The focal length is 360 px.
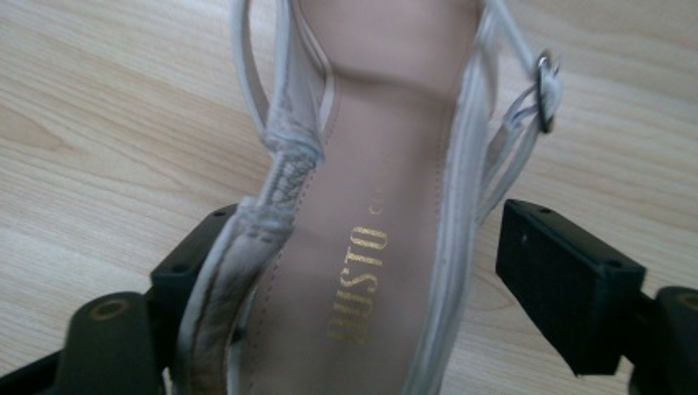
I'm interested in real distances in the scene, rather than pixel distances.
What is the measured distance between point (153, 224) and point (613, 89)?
203 mm

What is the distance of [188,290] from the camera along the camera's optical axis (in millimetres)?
66

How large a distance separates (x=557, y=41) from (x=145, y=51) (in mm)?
174

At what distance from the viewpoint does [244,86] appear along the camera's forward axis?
14.8cm

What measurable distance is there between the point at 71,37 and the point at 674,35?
0.836 ft

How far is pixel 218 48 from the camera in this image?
0.484ft

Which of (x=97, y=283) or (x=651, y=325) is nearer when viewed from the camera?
(x=651, y=325)

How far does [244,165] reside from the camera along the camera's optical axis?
0.484 feet

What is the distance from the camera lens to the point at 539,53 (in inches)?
5.97

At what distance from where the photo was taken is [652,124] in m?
0.153

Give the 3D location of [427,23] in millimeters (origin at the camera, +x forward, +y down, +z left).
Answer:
(139, -68, -31)

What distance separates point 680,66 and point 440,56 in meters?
0.109

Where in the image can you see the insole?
(362,278)

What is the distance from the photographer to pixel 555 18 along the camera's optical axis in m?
0.153

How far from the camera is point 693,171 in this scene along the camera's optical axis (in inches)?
6.05

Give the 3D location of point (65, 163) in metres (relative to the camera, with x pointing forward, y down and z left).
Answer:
(0.145, -0.014, 0.115)

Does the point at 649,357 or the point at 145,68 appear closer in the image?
the point at 649,357
